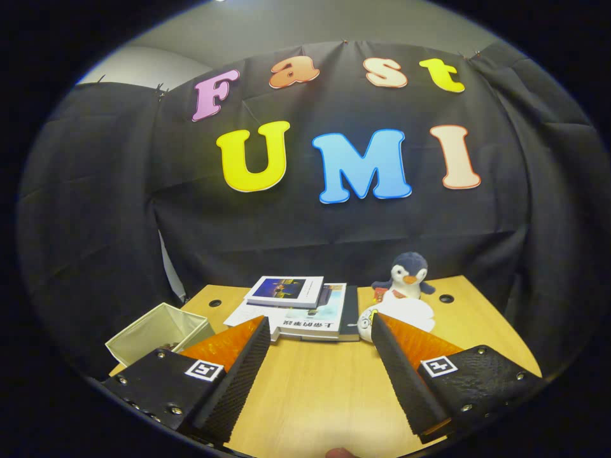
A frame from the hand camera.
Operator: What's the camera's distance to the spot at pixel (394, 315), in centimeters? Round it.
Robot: 41 centimeters
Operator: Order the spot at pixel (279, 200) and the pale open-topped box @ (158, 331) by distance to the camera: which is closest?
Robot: The pale open-topped box @ (158, 331)
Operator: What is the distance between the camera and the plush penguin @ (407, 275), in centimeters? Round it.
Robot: 48 centimeters
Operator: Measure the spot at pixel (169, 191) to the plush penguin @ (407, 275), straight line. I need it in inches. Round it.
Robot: 45 inches
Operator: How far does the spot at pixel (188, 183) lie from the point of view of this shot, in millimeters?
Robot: 894 millimeters
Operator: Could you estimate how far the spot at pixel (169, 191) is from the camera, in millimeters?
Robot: 928 millimeters
